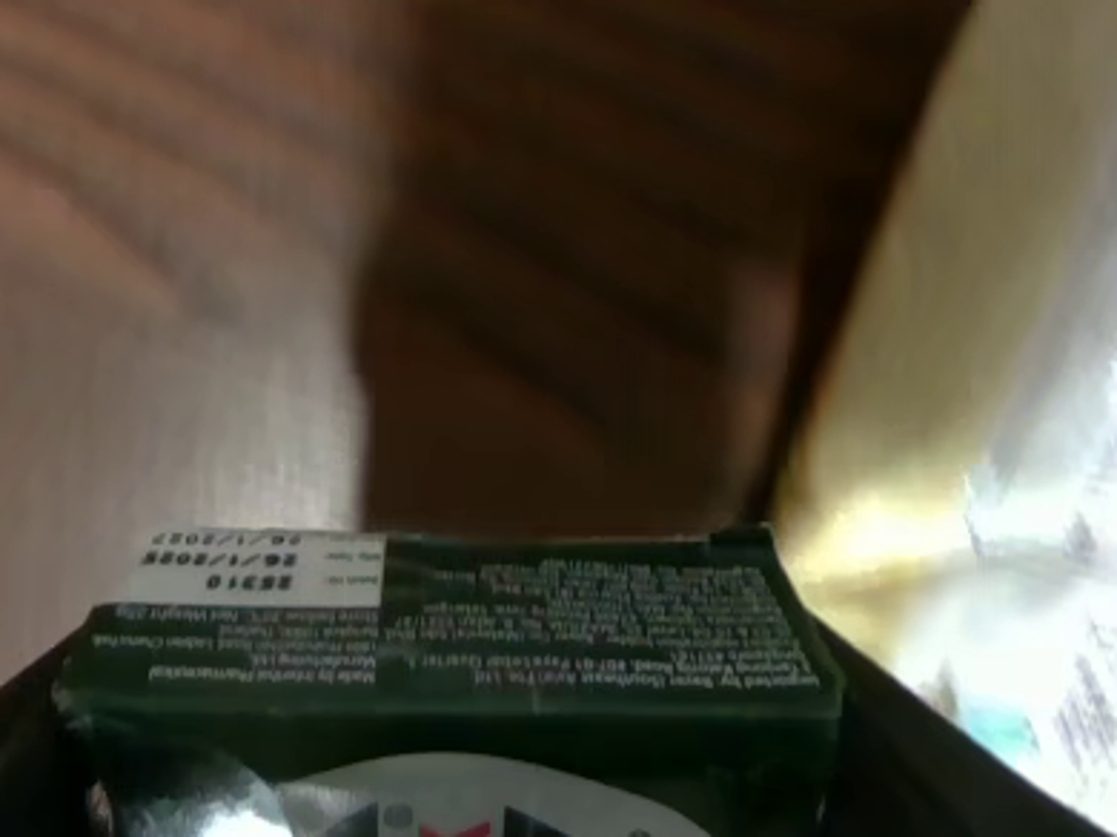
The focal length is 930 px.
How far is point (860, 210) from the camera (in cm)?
13.3
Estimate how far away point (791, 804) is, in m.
0.073
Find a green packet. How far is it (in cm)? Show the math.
Position in the image: (342, 695)
Edges: (52, 692), (840, 692)
Size in the image = 840 - 52 = 788 px
Physical size ≈ 6.2 cm
Distance = focal length · physical size / size in the image = 930 · 6.2 / 788 = 7.3 cm
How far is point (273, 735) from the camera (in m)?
0.069
